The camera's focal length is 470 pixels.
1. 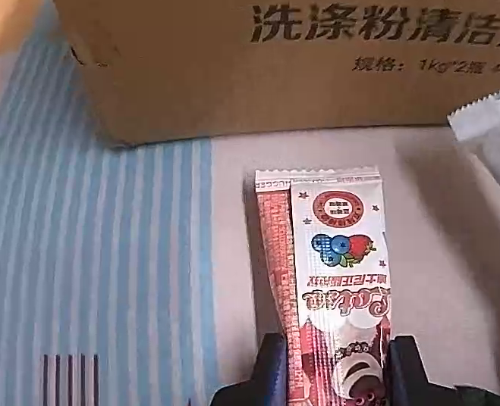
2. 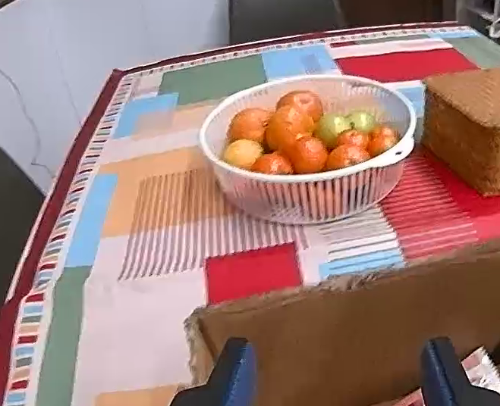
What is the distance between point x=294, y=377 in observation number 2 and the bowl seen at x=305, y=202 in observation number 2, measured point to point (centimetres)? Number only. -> 23.4
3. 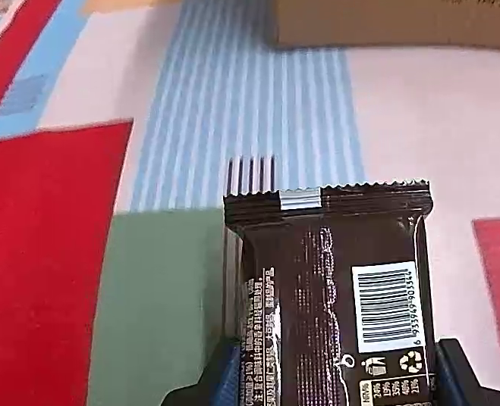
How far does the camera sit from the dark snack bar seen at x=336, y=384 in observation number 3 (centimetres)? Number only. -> 10.6
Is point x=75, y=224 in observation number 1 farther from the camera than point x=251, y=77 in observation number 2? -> nope
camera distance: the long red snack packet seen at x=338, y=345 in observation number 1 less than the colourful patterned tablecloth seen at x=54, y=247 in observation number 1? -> yep
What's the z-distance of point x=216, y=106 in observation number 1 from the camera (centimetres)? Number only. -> 15.0
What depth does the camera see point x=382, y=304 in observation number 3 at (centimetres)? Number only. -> 11.5
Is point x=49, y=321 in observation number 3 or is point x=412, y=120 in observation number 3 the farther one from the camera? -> point x=412, y=120 in observation number 3
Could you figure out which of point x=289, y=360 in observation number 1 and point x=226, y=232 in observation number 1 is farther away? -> point x=226, y=232 in observation number 1
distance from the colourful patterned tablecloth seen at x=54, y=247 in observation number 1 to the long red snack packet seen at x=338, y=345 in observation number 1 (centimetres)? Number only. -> 10.0
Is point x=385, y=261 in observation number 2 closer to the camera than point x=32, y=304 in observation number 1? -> nope
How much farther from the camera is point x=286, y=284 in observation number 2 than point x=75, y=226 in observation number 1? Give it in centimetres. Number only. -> 28.8
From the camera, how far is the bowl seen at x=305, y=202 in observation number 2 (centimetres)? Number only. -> 48.2
